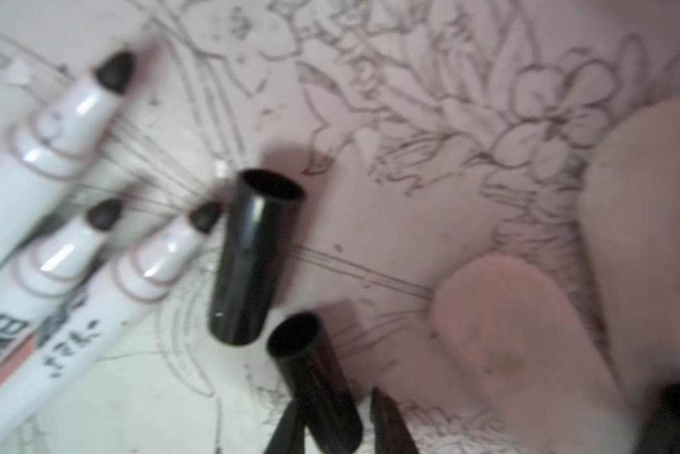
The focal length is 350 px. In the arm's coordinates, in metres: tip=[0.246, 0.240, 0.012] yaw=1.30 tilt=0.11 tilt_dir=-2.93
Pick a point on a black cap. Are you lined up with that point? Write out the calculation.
Black cap: pixel (313, 381)
Spot straight below the gripper: (334, 420)
Error right in the image ≈ -0.004 m
Error up in the image ≈ 0.021 m
Image right, in the arm's axes = (cos(yaw), sin(yaw)) = (cos(1.30), sin(1.30)) = (0.267, 0.964)
Image up, in the arm's axes = (-sin(yaw), cos(yaw)) = (-0.964, 0.267)
Move = error right · image right + error up · image up = -0.004 · (0.267, 0.964) + 0.021 · (-0.964, 0.267) = (-0.021, 0.002) m
Target = tip + move = (0.246, 0.240) + (-0.021, 0.002) = (0.225, 0.242) m
Distance to move = √((-0.021)² + 0.002²) = 0.021 m
Lined up (within 0.02 m)? 0.021 ≥ 0.02, so no
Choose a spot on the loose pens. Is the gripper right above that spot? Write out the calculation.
Loose pens: pixel (13, 269)
Spot straight below the gripper: (334, 420)
Error right in the image ≈ -0.066 m
Error up in the image ≈ 0.047 m
Image right, in the arm's axes = (cos(yaw), sin(yaw)) = (cos(1.30), sin(1.30)) = (0.267, 0.964)
Image up, in the arm's axes = (-sin(yaw), cos(yaw)) = (-0.964, 0.267)
Move = error right · image right + error up · image up = -0.066 · (0.267, 0.964) + 0.047 · (-0.964, 0.267) = (-0.063, -0.051) m
Target = tip + move = (0.246, 0.240) + (-0.063, -0.051) = (0.183, 0.189) m
Distance to move = √((-0.063)² + (-0.051)²) = 0.081 m
Lined up (within 0.02 m)? 0.081 ≥ 0.02, so no
